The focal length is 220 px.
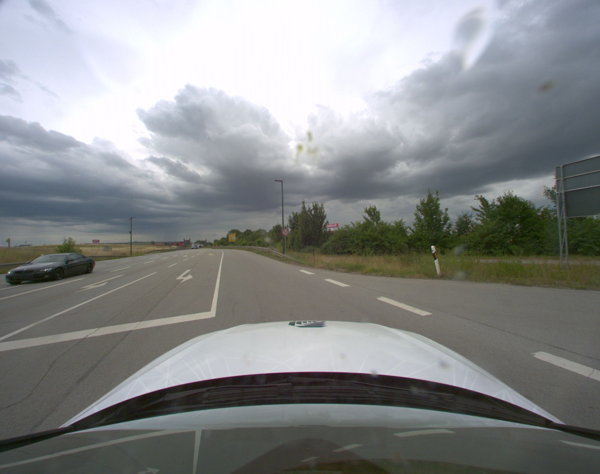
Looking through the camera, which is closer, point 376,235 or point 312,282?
point 312,282

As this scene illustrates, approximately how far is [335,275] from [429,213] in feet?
41.6

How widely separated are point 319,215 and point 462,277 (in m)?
19.4

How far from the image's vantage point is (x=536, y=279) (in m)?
6.63

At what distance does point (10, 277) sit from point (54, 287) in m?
3.45

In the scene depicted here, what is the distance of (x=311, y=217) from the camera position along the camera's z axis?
26.0 m

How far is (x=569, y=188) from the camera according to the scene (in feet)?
27.6

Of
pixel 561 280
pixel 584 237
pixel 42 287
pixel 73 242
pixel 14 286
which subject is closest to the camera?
pixel 561 280

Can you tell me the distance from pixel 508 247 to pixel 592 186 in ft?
28.0

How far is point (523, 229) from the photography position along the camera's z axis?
1535cm

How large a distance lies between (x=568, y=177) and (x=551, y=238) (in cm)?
751

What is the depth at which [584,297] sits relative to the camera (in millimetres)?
4739

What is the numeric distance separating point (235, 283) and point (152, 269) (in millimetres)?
9511

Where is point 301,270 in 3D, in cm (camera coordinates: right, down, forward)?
(-12, 168, 1099)

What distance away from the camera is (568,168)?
8480 mm

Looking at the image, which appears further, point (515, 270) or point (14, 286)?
point (14, 286)

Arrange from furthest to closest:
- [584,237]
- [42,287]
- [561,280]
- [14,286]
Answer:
[584,237] → [14,286] → [42,287] → [561,280]

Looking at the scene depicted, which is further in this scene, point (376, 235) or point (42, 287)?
point (376, 235)

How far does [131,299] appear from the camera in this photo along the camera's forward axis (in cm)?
662

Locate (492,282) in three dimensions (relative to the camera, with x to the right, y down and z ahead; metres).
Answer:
(5.52, 1.36, 6.60)

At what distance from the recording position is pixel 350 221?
20.9m

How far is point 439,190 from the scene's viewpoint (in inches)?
741

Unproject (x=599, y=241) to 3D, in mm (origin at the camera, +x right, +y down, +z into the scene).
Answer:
(16216, 305, 12342)
